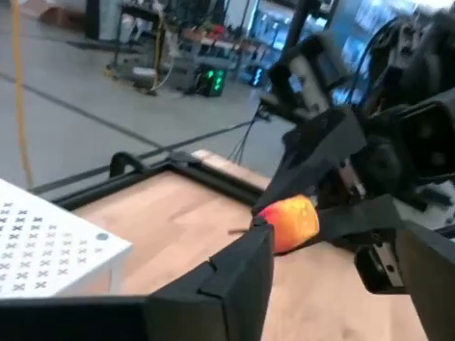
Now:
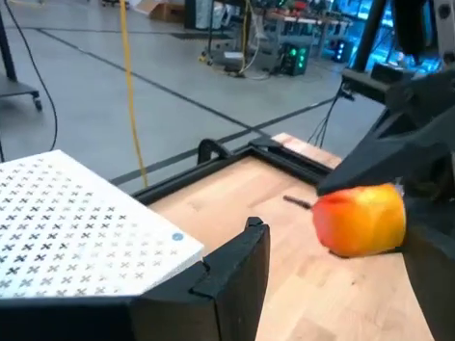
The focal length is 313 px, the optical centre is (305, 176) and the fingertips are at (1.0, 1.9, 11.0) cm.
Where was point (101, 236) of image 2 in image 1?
[14, 238]
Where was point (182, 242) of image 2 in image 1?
[108, 241]
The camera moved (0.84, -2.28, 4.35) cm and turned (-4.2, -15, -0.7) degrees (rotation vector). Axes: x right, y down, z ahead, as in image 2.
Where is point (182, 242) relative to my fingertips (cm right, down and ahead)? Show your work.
In image 1: (108, 241)
Lens distortion: small
With the camera's turn undone = (108, 241) rotated by (4.2, 15, 0.7) degrees = (209, 210)
Parallax in y = 210 - 242 = -32 px
Pixels from centre = 210 - 176 = 34 px
Depth = (focal length · move down - pixels from centre · move ahead) / parallax = (313 · (-2.28) - 34 · 4.35) / (-32) = (-713.64 - 147.9) / (-32) = -861.54 / (-32) = 26.9 cm
Right of the camera = (x - centre x) · depth / focal length = (182 - 305) · 26.9 / 313 = -10.6 cm
Down from the camera = (y - centre y) · depth / focal length = (242 - 176) · 26.9 / 313 = 5.7 cm
From the fingertips = (right, down, depth) - fingertips = (-10.6, 5.7, 26.9) - (1.0, 1.9, 11.0) = (-11.6, 3.8, 15.9) cm
Between the fingers? no
